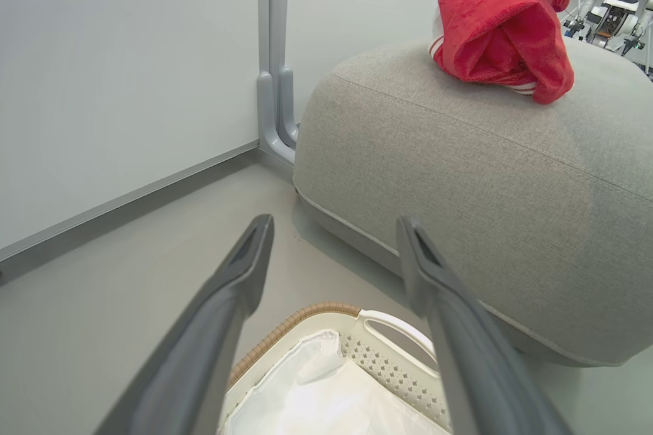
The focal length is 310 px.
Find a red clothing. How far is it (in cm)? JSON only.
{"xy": [502, 48], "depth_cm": 33.5}
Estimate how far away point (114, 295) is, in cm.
43.6
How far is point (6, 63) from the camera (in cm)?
32.1
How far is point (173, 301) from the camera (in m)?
0.445
